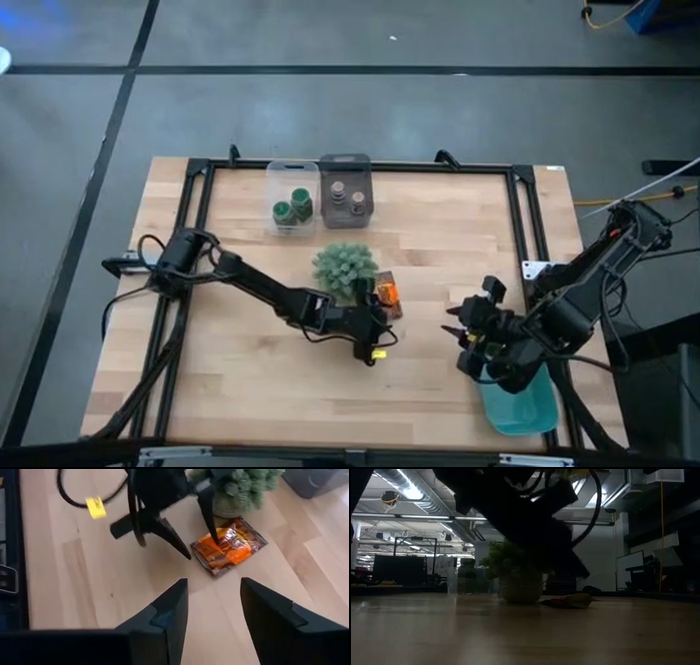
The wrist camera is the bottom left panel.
The crinkled orange snack packet at (228, 546) is roughly 7.6 cm across.
The depth of the crinkled orange snack packet at (228, 546) is 34.3 cm.
